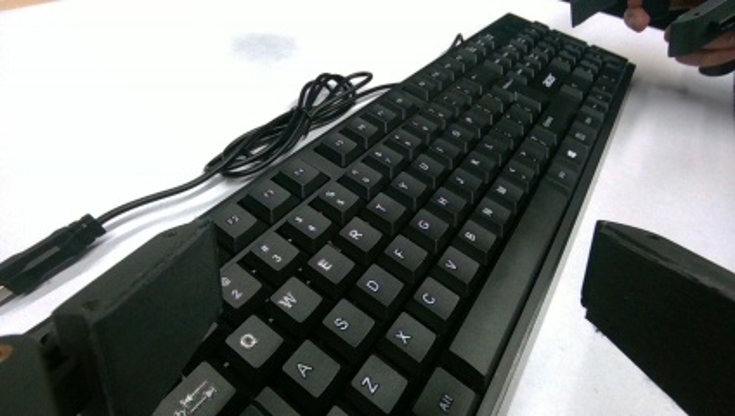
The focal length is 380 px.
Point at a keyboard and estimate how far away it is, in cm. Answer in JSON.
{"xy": [390, 238], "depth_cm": 16.0}
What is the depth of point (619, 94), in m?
0.288
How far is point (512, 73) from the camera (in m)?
0.275
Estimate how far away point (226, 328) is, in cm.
12.1
